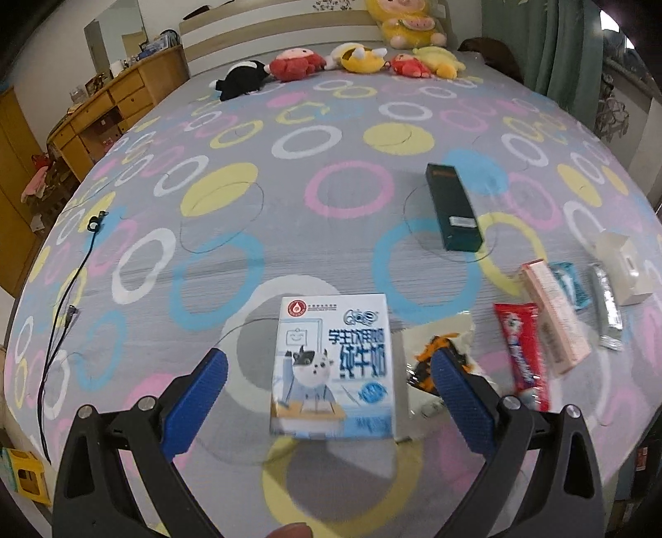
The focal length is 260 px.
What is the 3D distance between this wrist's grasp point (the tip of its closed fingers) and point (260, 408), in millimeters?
77

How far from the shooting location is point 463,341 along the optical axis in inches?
5.83

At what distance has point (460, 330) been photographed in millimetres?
157

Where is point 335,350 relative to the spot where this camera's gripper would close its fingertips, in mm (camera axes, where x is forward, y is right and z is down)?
(1, 4, 4)

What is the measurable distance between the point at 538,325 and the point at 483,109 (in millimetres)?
533

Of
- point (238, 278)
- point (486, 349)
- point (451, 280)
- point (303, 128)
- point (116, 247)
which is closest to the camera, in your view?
point (486, 349)

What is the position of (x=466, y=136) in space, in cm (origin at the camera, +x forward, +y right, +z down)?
(32.6, 22.7, -23.3)

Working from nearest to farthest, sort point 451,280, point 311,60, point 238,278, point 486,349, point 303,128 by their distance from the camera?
1. point 486,349
2. point 451,280
3. point 238,278
4. point 303,128
5. point 311,60

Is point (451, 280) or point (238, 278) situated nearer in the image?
point (451, 280)

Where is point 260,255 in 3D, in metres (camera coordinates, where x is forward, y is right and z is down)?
(0.228, -0.062, -0.021)

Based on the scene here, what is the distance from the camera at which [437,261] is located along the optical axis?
0.205 m

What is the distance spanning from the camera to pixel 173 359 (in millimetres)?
180

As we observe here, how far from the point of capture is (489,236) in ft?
0.707

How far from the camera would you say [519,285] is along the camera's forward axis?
0.182 meters

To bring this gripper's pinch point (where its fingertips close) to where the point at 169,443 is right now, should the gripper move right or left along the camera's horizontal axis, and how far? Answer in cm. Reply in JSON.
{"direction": "left", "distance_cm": 5.1}

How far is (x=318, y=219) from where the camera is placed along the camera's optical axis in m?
0.245

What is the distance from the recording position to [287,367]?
129 millimetres

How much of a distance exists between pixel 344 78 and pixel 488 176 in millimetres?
542

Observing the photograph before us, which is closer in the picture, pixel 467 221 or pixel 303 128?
pixel 467 221

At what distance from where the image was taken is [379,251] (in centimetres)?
21.6

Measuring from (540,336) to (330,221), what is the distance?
22.1 centimetres

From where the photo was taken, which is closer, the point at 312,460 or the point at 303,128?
the point at 312,460

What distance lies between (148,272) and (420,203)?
1.010ft

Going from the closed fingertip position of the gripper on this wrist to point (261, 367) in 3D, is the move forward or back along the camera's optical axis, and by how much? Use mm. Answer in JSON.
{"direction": "forward", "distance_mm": 42}

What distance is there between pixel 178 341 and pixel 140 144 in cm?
71.7

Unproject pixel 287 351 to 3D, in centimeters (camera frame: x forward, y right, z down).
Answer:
(13.4, -2.2, 4.0)
